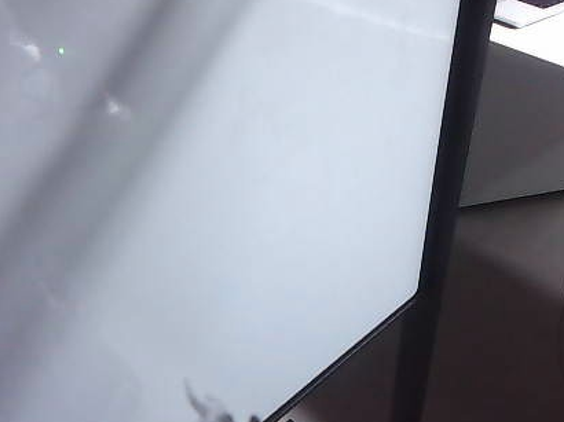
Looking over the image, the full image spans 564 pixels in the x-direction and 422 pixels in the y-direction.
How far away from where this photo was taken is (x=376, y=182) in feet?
1.818

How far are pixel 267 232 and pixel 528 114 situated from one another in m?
1.436

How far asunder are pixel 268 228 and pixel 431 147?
0.695 feet

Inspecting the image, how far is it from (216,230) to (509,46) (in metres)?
0.848

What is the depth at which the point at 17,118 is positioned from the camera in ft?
0.973

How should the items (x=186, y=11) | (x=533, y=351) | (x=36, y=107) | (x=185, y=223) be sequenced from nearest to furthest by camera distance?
(x=36, y=107) < (x=186, y=11) < (x=185, y=223) < (x=533, y=351)

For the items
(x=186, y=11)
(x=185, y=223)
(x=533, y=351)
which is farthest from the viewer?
(x=533, y=351)

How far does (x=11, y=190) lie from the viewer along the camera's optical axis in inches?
12.27

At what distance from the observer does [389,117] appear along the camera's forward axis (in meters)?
0.523

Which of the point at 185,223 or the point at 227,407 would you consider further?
the point at 227,407

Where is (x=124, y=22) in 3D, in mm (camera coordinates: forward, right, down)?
(312, -79, -94)

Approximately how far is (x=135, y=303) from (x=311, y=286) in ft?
0.629

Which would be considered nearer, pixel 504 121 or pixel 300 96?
pixel 300 96

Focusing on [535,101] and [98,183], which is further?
[535,101]

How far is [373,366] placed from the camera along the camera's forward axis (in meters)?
1.463

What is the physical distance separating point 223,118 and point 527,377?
50.57 inches

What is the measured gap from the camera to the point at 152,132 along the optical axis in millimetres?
354

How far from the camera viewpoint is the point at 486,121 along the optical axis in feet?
5.538

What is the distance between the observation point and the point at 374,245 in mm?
605

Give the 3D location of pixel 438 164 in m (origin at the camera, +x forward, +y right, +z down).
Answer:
(0.624, 0.157, -0.047)

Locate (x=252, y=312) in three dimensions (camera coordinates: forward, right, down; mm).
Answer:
(508, -24, 82)

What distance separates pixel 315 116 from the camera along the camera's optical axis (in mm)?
451

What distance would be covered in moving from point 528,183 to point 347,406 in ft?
3.047
